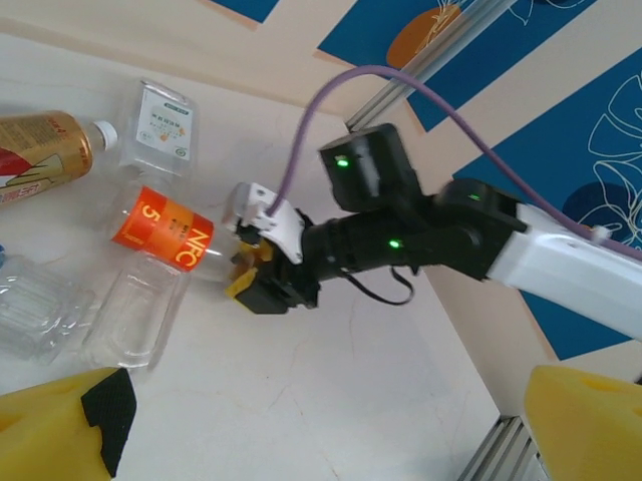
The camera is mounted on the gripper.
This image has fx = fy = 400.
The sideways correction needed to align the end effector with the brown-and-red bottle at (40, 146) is 9.5 in to the left.
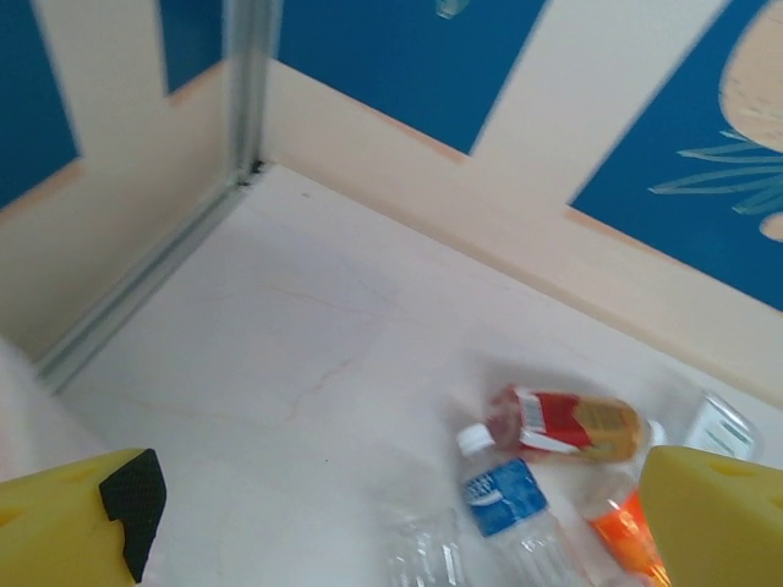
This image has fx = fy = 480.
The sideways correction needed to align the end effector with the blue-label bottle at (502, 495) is 3.4 in to the right.
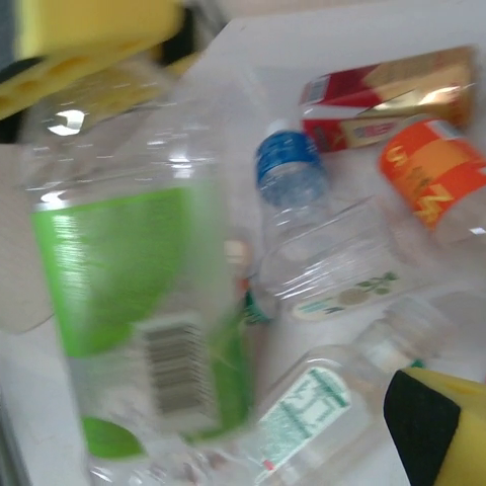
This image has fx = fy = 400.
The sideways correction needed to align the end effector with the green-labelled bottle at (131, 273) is 0.6 in to the left.
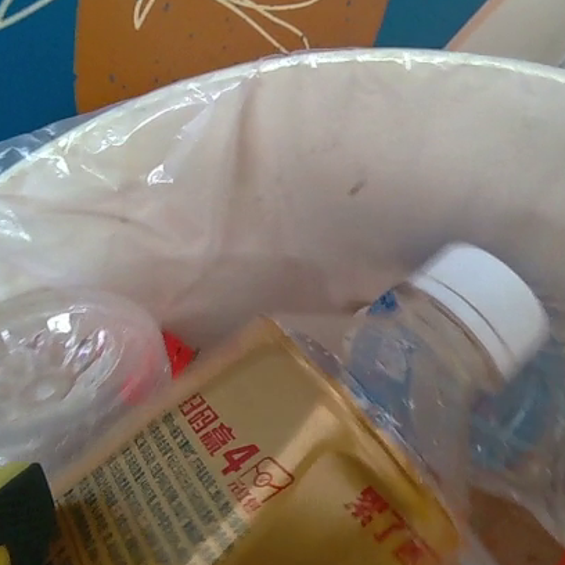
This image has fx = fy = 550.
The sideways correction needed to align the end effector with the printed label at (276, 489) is 0.3 in to the left.
